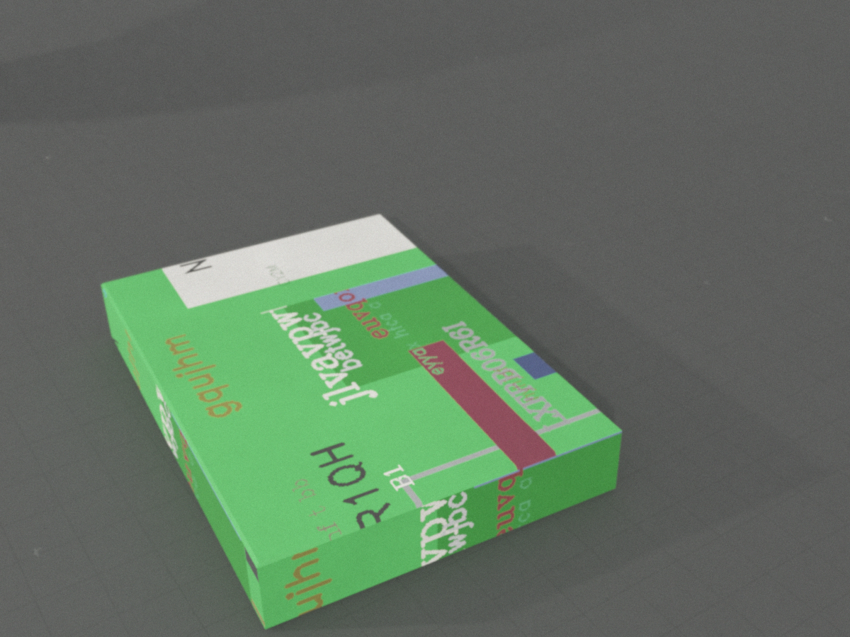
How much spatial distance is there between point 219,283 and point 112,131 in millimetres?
194

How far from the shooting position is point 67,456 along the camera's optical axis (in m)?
0.290

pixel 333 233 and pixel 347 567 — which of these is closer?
pixel 347 567

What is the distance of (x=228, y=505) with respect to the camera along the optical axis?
0.795ft

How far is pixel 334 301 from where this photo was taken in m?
0.318

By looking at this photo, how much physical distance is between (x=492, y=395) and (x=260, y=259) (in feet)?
0.338

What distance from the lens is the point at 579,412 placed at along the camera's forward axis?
0.270 m

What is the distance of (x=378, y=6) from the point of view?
2.136 ft

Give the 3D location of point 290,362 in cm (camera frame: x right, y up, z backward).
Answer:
(-3.7, -1.2, -29.1)

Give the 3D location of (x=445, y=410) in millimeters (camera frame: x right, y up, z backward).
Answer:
(5, -24, -272)

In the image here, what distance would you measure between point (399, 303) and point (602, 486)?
8.4 centimetres

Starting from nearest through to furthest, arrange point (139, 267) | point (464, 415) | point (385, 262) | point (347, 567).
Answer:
point (347, 567)
point (464, 415)
point (385, 262)
point (139, 267)

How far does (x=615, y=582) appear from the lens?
9.80 inches

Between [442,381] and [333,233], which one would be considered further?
[333,233]

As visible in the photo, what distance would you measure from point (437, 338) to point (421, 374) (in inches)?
0.70

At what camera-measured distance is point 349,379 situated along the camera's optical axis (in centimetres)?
28.4

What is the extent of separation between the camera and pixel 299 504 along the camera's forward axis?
0.242m

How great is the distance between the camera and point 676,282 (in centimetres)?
36.5

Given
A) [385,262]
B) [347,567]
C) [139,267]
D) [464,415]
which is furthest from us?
[139,267]

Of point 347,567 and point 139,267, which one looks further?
point 139,267

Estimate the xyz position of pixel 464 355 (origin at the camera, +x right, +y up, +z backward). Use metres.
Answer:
(0.011, -0.010, -0.293)

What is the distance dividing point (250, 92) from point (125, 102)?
61 mm

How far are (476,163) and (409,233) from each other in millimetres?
69
